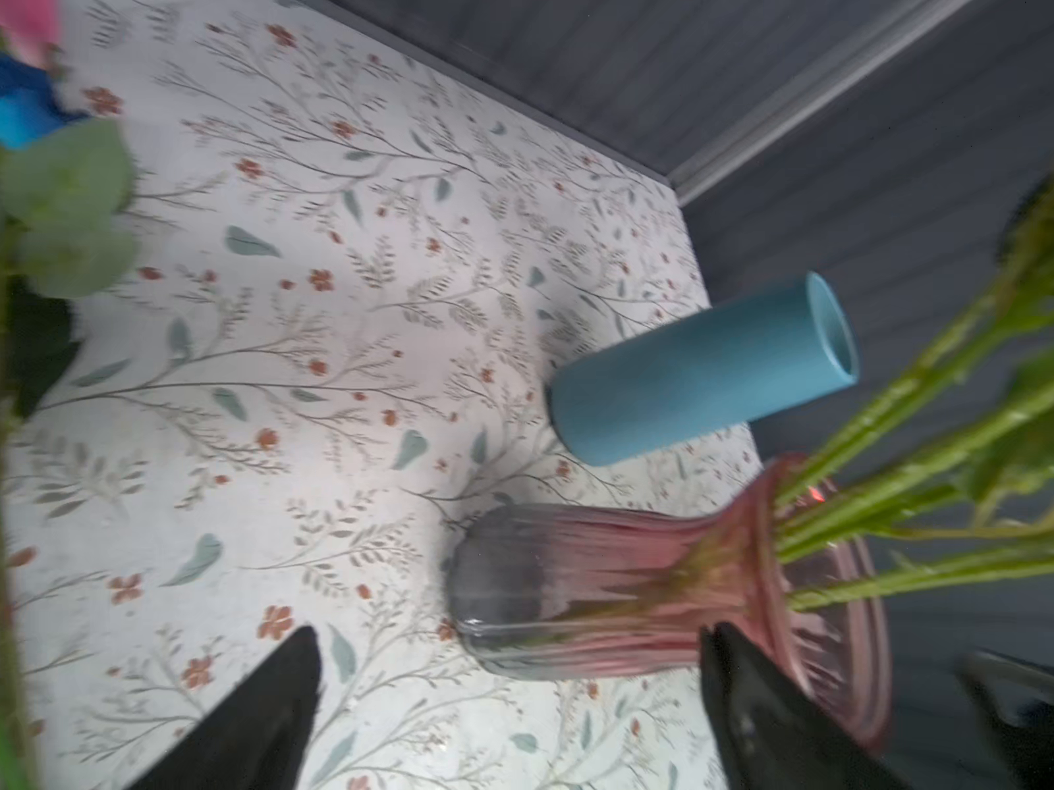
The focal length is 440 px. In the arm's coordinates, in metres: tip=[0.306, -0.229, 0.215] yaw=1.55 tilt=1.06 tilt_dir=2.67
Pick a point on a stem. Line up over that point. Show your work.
Stem: at (12, 692)
Going straight down, the gripper lands at: (283, 628)
Gap right in the image ≈ -0.096 m
Gap up in the image ≈ -0.020 m
Image right, in the arm's axes = (cos(yaw), sin(yaw)) = (cos(1.55), sin(1.55)) = (0.021, 1.000)
Image up, in the arm's axes = (-sin(yaw), cos(yaw)) = (-1.000, 0.021)
Move = gap right · image right + gap up · image up = -0.096 · (0.021, 1.000) + (-0.020) · (-1.000, 0.021) = (0.018, -0.096) m
Goal = tip + move = (0.306, -0.229) + (0.018, -0.096) = (0.324, -0.325) m
Length of the move = √(0.018² + (-0.096)²) = 0.098 m
Lined up before the move (within 0.02 m)? 0.098 ≥ 0.02, so no
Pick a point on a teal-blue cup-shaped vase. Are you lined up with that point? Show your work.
Teal-blue cup-shaped vase: at (763, 352)
Going straight down, the gripper lands at: (283, 628)
Gap right in the image ≈ 0.200 m
Gap up in the image ≈ 0.140 m
Image right, in the arm's axes = (cos(yaw), sin(yaw)) = (cos(1.55), sin(1.55)) = (0.021, 1.000)
Image up, in the arm's axes = (-sin(yaw), cos(yaw)) = (-1.000, 0.021)
Move = gap right · image right + gap up · image up = 0.200 · (0.021, 1.000) + 0.140 · (-1.000, 0.021) = (-0.136, 0.203) m
Goal = tip + move = (0.306, -0.229) + (-0.136, 0.203) = (0.170, -0.026) m
Length of the move = √((-0.136)² + 0.203²) = 0.244 m
Lined up (within 0.02 m)? 0.244 ≥ 0.02, so no
